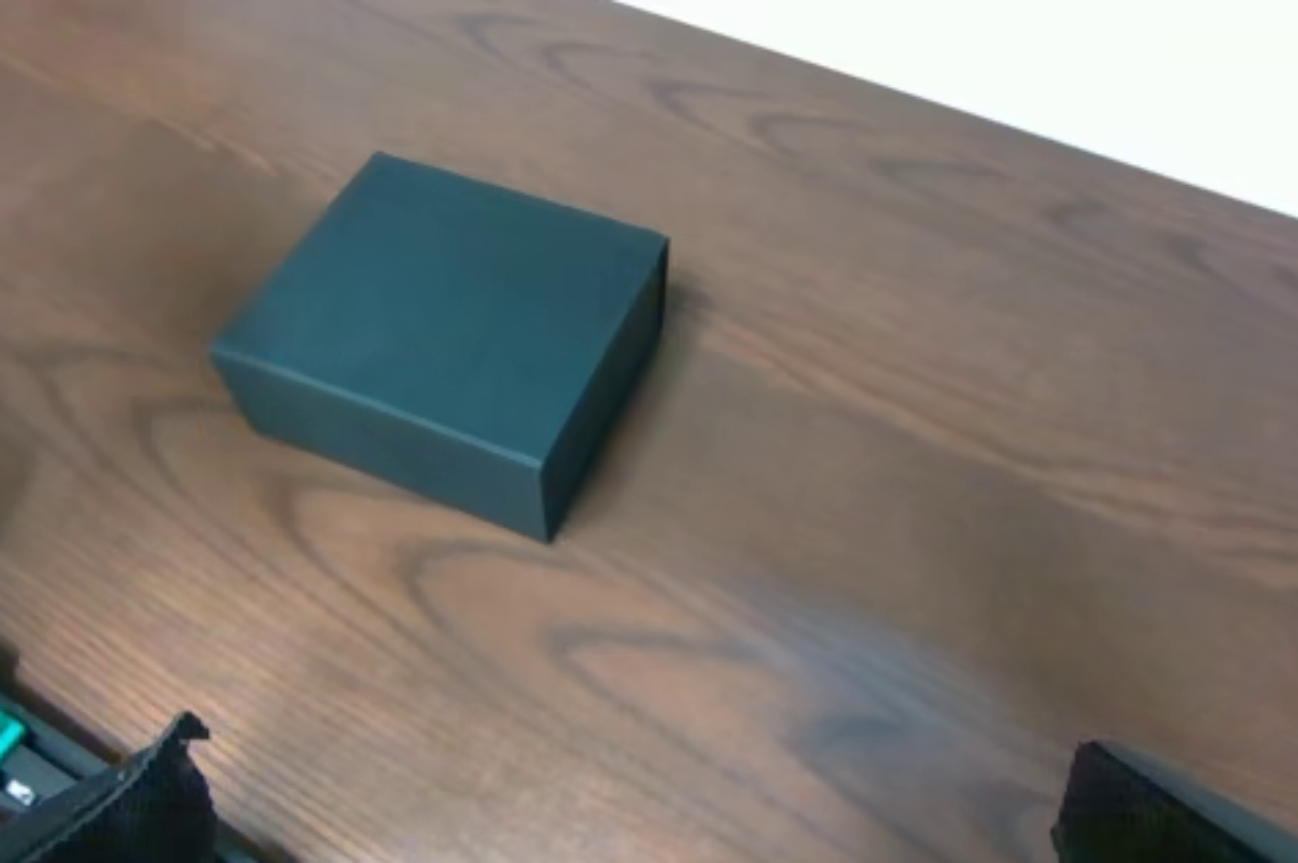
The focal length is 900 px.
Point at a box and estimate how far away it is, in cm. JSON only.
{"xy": [435, 347], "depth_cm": 48.1}
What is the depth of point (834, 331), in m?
0.60
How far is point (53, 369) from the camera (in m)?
0.57
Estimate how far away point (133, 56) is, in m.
0.76
